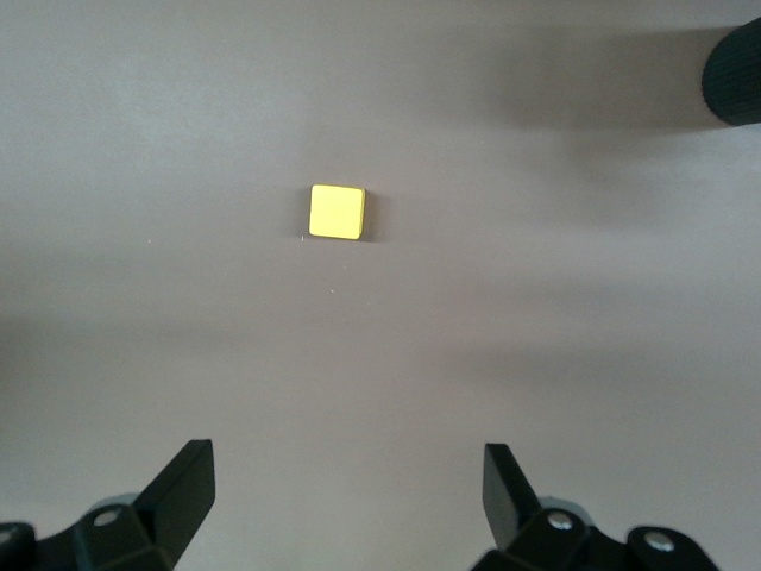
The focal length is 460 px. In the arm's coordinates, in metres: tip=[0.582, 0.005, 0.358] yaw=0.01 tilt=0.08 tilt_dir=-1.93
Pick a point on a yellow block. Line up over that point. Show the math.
Yellow block: at (337, 214)
Where the gripper would land: (380, 278)
Gap right in the image ≈ -0.039 m
Gap up in the image ≈ 0.073 m
Image right, in the arm's axes = (cos(yaw), sin(yaw)) = (cos(0.01), sin(0.01)) = (1.000, 0.010)
Image up, in the arm's axes = (-sin(yaw), cos(yaw)) = (-0.010, 1.000)
Move = gap right · image right + gap up · image up = -0.039 · (1.000, 0.010) + 0.073 · (-0.010, 1.000) = (-0.040, 0.073) m
Goal = tip + move = (0.582, 0.005) + (-0.040, 0.073) = (0.542, 0.078) m
Length of the move = √((-0.040)² + 0.073²) = 0.083 m
Already lined up (within 0.02 m)? 0.083 ≥ 0.02, so no
